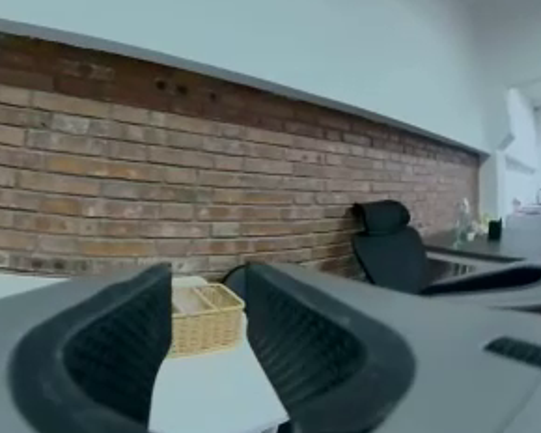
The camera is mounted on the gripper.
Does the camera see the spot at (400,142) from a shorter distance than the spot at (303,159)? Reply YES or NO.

NO

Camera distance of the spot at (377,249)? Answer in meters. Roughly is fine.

The depth is 1.2 m.

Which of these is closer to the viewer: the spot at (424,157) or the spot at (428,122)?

The nearer one is the spot at (428,122).

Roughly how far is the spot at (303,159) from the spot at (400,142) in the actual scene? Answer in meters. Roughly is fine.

Around 0.8 m.

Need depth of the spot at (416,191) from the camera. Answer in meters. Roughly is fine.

Maybe 1.8 m.

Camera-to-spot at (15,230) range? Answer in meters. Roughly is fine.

The depth is 0.6 m.

